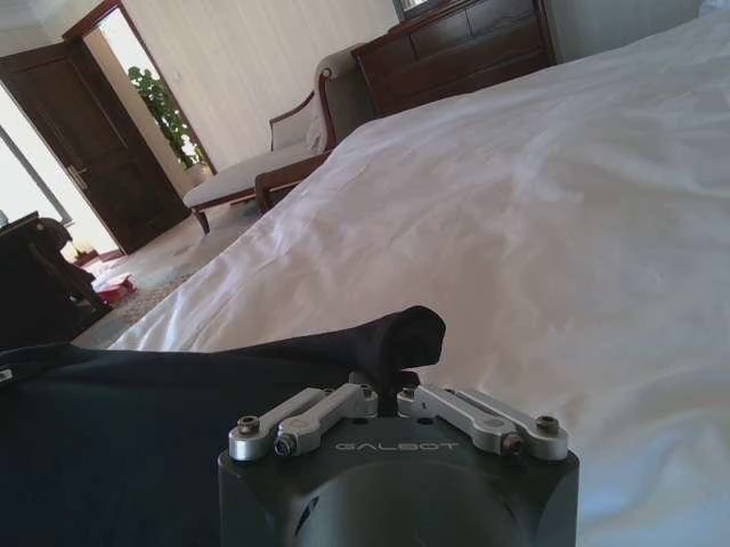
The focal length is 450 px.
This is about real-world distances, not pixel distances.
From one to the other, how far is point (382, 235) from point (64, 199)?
498.3 centimetres

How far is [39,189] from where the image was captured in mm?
4582

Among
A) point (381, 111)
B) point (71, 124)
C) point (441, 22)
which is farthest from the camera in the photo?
point (71, 124)

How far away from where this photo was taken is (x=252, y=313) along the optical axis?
2.003 feet

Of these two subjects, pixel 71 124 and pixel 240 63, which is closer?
pixel 240 63

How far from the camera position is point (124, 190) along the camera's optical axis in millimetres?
4672

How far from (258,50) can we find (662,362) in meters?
4.020

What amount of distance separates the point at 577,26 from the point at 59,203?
4.953 metres

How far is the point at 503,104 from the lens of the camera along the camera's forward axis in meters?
1.040

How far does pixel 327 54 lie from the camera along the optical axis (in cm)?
345.5

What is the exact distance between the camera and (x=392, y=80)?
114.48 inches

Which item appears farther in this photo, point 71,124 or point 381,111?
point 71,124

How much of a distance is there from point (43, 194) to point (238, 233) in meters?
2.601

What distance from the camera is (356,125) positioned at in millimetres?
3224

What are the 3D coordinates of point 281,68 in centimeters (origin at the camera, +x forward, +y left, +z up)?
(368.8, 65.2, 173.1)

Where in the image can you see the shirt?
[126,422]

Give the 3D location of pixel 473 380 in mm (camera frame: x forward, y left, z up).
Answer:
(374, -96, -87)

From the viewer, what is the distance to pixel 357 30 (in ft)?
10.744
